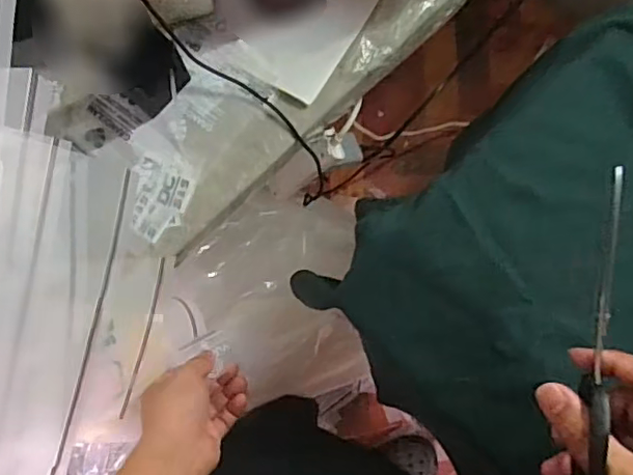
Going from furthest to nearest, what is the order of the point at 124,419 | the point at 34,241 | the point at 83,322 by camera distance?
the point at 124,419 > the point at 83,322 > the point at 34,241

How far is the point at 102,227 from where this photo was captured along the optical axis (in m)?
0.462

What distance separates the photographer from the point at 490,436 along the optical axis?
0.433 metres

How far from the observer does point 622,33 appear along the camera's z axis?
1.470ft

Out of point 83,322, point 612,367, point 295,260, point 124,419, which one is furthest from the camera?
point 295,260

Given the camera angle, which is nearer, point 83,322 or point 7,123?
point 7,123

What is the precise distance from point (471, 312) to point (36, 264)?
31.9 centimetres

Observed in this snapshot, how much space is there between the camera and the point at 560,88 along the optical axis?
0.443 metres

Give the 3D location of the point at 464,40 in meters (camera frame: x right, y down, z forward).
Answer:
(0.324, -0.444, 1.385)

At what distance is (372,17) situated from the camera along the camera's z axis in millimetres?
582

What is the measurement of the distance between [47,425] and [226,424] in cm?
15.8

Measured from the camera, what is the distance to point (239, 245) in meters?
0.695

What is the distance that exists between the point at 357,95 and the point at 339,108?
23 millimetres

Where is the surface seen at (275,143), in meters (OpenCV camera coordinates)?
(-0.042, -0.091, 0.567)

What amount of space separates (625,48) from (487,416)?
277 mm

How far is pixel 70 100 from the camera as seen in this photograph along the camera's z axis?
0.573 metres

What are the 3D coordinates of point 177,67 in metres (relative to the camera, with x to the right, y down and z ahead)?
(-0.132, -0.159, 0.537)

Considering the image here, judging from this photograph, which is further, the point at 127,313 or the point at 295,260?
the point at 295,260

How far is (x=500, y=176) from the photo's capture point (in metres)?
0.436

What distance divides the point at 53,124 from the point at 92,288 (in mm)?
207

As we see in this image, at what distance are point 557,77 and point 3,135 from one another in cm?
39.2

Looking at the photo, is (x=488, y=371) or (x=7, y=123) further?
(x=488, y=371)

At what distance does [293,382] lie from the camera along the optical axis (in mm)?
747
